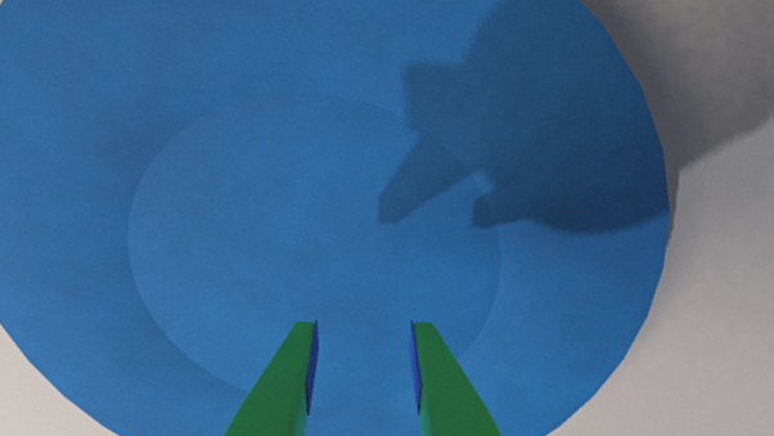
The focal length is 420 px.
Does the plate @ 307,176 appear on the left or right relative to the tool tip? left
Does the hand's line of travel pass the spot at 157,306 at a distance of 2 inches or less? Nope
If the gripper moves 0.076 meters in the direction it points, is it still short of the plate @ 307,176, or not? Nope
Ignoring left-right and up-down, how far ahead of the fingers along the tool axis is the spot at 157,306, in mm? 43
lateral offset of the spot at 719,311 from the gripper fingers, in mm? right by 145
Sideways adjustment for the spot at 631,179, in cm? right by 8.5
